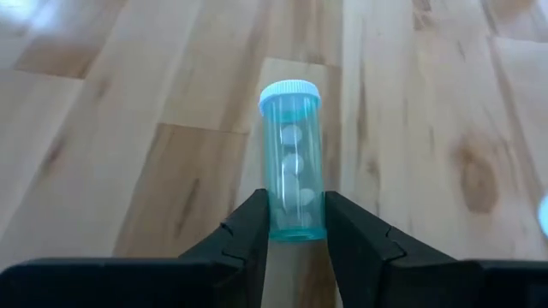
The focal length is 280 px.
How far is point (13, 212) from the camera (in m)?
0.111
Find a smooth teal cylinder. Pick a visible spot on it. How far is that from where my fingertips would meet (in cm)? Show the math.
Where the fingertips would meet: pixel (301, 204), depth ≈ 11.0 cm
Smooth teal cylinder: pixel (292, 102), depth ≈ 11.4 cm
Ahead = object depth - fingertip depth = 11.4 - 11.0 = 0.4 cm
Right of the fingertips ≈ -0.3 cm
Down from the fingertips ≈ -4.1 cm
Distance = √(ahead² + right² + down²) = √(0.4² + (-0.3)² + (-4.1)²) = 4.1 cm
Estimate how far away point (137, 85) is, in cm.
14.1
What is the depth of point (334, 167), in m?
0.127
